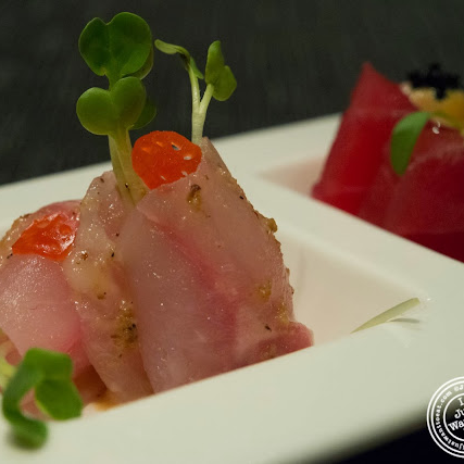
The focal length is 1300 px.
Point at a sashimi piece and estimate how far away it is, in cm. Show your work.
Position in the image: (207, 278)
Opposite edges: (204, 139), (224, 370)
Span in the image = sqrt((224 - 204)**2 + (370 - 139)**2) = 232 px
Physical span ~ 4.2 cm
Distance = focal length * physical span / span in the image = 1300 * 4.2 / 232 = 23.5 cm
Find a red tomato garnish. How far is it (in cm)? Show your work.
Position in the image: (164, 158)
Opposite edges: (132, 161), (200, 153)
Span in the image = sqrt((200 - 132)**2 + (161 - 153)**2) = 68 px
Physical span ~ 1.3 cm
Distance = focal length * physical span / span in the image = 1300 * 1.3 / 68 = 24.9 cm
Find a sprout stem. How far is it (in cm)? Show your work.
Position in the image: (125, 167)
Opposite edges: (115, 133), (135, 203)
Span in the image = sqrt((135 - 115)**2 + (203 - 133)**2) = 73 px
Physical span ~ 1.4 cm
Distance = focal length * physical span / span in the image = 1300 * 1.4 / 73 = 24.9 cm
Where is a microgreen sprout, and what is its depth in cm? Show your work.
Position in the image: (124, 90)
Opposite edges: (115, 16), (124, 197)
Span in the image = sqrt((124 - 115)**2 + (197 - 16)**2) = 181 px
Physical span ~ 3.3 cm
Distance = focal length * physical span / span in the image = 1300 * 3.3 / 181 = 23.7 cm
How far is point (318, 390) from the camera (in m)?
0.213
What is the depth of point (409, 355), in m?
0.225
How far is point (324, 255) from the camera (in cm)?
27.6
